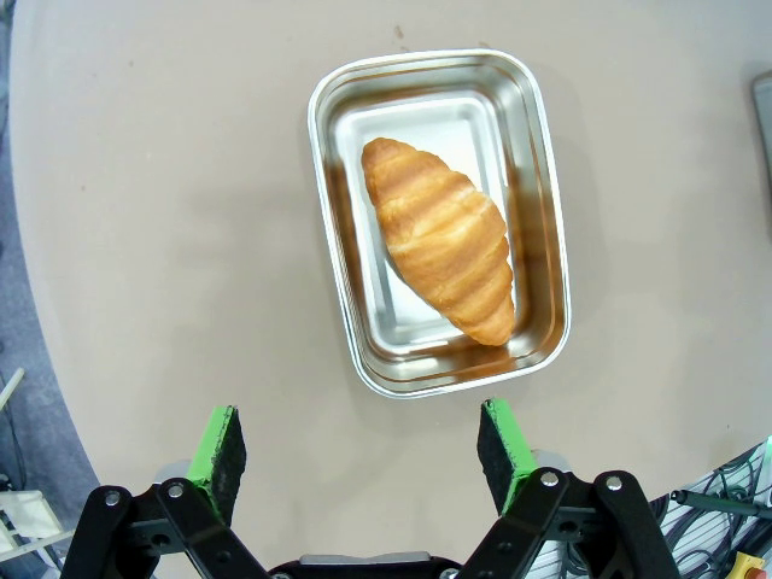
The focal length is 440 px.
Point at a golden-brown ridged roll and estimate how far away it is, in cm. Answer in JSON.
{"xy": [443, 229], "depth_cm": 24.9}
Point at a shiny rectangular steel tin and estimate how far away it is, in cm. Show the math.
Pixel: (467, 107)
Opposite edges: (327, 238), (558, 201)
Size in the image = sqrt((558 - 327)**2 + (238 - 201)**2) = 234 px
Real size ~ 14.0 cm
Depth = focal length * real size / size in the image = 440 * 14.0 / 234 = 26.3 cm
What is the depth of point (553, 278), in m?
0.257
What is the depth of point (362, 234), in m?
0.279
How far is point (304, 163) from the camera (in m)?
0.272
